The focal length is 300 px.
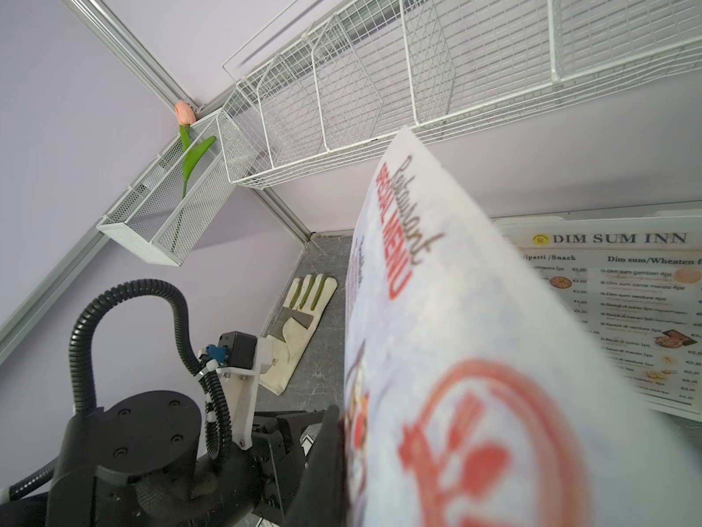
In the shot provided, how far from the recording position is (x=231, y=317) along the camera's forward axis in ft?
2.297

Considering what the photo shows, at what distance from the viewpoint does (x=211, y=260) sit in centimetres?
66.6

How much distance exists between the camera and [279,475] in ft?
0.770

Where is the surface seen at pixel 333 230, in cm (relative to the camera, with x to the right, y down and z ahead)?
(-4.9, -8.6, 80.3)

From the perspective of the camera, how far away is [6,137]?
428 mm

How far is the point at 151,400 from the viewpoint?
18.9 centimetres

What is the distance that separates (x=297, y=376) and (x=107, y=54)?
67.0 cm

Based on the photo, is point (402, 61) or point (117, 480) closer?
point (117, 480)

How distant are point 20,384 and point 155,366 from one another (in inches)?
7.22

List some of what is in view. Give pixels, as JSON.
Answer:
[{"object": "sheet", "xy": [463, 365]}]

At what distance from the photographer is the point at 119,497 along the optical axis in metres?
0.147

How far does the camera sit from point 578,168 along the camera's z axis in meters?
0.432

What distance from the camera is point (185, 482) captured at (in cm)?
16.9

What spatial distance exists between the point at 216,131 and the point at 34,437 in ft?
1.868

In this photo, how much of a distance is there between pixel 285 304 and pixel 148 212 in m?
0.342

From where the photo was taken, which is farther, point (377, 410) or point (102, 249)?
point (102, 249)

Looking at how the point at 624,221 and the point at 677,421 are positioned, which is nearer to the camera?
the point at 624,221

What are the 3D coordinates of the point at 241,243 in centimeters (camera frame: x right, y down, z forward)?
(-27.4, -4.9, 72.3)
